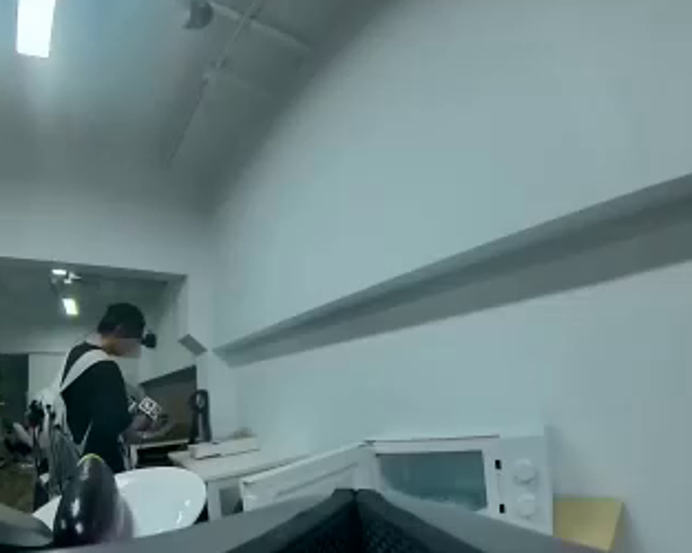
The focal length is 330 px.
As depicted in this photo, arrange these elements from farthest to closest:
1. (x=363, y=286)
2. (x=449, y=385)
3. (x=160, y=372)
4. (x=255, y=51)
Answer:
1. (x=160, y=372)
2. (x=255, y=51)
3. (x=363, y=286)
4. (x=449, y=385)

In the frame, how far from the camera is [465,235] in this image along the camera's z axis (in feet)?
3.167

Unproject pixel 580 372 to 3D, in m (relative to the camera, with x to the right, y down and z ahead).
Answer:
(0.645, 0.248, 0.774)

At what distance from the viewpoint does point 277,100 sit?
225.4 centimetres

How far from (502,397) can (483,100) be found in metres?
0.942

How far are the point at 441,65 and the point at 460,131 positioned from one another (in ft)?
1.091

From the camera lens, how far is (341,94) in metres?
1.631

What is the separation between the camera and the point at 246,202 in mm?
2390

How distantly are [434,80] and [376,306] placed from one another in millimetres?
931

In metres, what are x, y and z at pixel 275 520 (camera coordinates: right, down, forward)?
(-0.020, 0.066, 0.075)

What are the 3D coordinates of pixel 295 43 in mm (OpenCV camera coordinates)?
(-316, -1458, 1900)

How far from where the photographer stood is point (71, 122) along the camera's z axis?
90.13 inches

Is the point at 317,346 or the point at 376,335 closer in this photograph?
the point at 376,335

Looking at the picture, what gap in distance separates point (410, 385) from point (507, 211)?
0.738m

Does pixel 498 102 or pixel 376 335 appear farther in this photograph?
pixel 376 335

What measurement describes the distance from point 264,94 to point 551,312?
2353 mm

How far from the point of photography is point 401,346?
1.303 meters

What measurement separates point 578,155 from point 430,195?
477 mm

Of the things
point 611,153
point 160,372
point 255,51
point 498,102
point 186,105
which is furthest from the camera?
point 160,372

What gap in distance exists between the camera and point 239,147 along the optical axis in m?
2.712

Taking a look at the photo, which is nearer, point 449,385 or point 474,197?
point 474,197

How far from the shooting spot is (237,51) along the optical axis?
1.966 m

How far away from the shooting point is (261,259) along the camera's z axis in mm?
2056
